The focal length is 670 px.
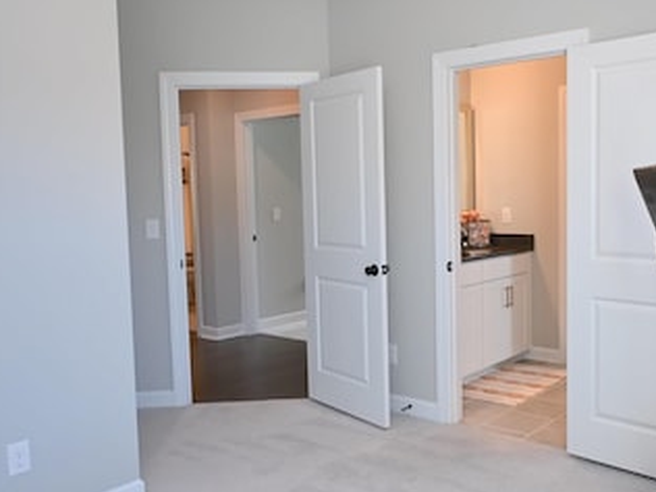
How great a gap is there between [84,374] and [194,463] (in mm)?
836

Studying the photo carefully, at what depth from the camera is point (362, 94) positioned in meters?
3.68

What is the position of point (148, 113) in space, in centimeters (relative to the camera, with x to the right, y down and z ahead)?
(-108, -82, 429)

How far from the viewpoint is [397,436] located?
357cm

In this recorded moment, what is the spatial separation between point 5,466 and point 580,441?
2.43 m

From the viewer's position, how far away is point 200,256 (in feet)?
20.8

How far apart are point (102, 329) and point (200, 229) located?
3494 mm

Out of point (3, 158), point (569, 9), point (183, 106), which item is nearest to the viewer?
point (3, 158)

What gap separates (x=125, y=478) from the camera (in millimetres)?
2975

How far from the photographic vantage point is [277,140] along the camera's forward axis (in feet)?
21.5

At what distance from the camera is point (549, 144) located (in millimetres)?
4821

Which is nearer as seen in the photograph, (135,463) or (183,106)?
(135,463)

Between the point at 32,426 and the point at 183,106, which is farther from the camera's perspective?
the point at 183,106

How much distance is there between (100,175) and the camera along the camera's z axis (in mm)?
2841

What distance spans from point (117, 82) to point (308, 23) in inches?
66.8

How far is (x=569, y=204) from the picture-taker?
303 cm

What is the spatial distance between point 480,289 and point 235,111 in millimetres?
2969

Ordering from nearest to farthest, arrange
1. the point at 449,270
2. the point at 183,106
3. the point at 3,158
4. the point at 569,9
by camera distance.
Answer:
the point at 3,158
the point at 569,9
the point at 449,270
the point at 183,106

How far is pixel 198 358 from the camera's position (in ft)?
18.5

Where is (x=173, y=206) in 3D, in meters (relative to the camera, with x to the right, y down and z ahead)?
(-0.94, -0.25, 4.31)

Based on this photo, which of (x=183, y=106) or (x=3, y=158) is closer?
(x=3, y=158)

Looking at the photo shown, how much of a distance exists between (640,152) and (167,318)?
2951 mm

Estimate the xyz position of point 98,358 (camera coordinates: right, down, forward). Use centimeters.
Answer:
(-92, 45, 288)
